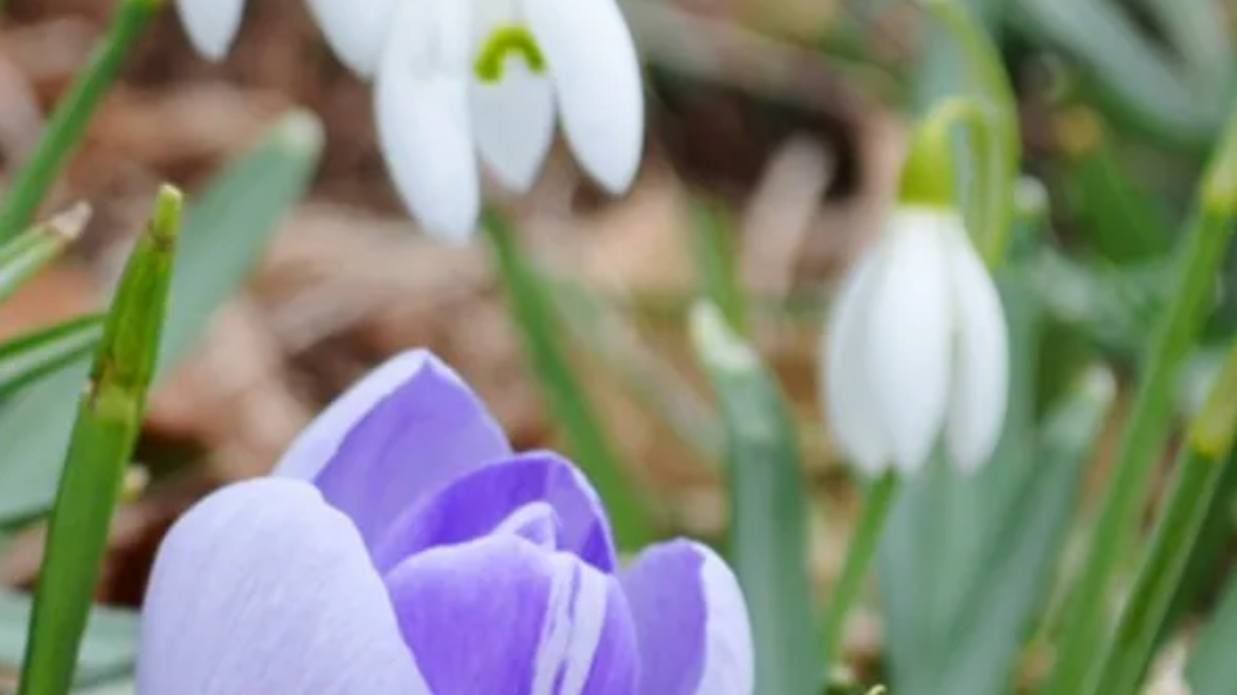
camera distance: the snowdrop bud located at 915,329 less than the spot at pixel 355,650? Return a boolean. false
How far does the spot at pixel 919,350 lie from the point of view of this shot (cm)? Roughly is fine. around 30 cm
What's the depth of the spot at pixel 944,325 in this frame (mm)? around 302 mm
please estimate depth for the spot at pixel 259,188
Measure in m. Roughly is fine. around 0.37 m
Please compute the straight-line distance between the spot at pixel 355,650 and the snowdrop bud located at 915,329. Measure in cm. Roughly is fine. around 9 cm
